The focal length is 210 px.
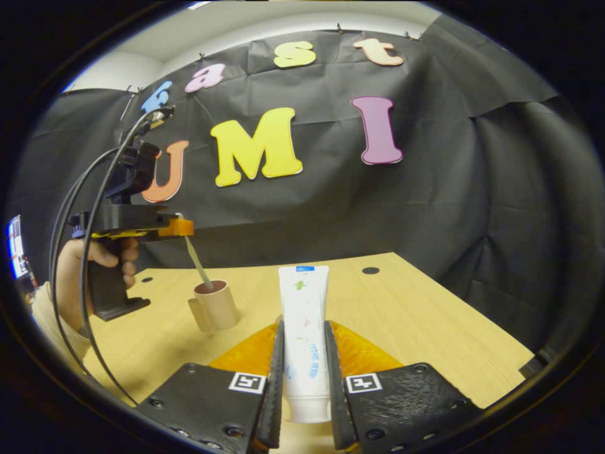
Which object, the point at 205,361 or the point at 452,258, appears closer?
the point at 205,361

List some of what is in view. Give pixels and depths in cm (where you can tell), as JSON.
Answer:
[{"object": "toothbrush", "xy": [197, 262]}, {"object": "toothpaste", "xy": [303, 315], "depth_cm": 12.7}, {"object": "cup", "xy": [215, 305], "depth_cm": 32.5}, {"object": "wooden desktop", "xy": [408, 315], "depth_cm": 31.0}]

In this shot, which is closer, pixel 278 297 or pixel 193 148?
pixel 278 297

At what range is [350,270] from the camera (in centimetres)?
57.1

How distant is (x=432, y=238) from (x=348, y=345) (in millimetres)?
690

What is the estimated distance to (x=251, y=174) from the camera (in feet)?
2.34

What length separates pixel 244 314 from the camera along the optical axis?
1.296 ft

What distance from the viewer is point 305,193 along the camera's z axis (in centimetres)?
69.3

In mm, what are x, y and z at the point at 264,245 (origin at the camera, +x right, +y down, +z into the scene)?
(-142, 78, 742)

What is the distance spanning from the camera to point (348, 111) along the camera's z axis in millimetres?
619

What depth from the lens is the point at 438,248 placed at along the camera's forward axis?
2.042ft

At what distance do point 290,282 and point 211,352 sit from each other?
0.28 meters

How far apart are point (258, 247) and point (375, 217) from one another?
1.448ft

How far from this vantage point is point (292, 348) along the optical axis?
4.19 inches

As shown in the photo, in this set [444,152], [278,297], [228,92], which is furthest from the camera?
[228,92]

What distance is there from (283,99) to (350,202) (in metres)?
0.54

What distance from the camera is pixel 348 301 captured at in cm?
40.9

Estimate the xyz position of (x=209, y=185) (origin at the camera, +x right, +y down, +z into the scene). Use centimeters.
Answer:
(-36.9, -19.0, 72.8)
